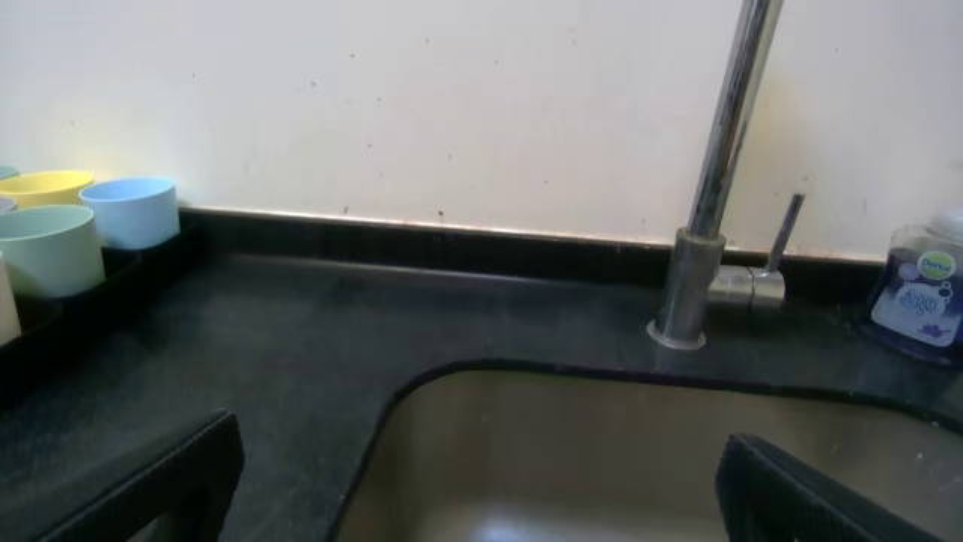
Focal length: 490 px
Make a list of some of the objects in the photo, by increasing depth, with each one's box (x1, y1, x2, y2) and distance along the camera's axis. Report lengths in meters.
1. black tray: [0, 220, 205, 410]; 0.345 m
2. green cup: [0, 205, 105, 298]; 0.365 m
3. metal faucet: [649, 0, 804, 349]; 0.381 m
4. sink basin: [336, 370, 963, 542]; 0.399 m
5. purple soap bottle: [867, 206, 963, 367]; 0.409 m
6. blue cup: [80, 176, 179, 250]; 0.439 m
7. yellow cup: [0, 170, 93, 209]; 0.484 m

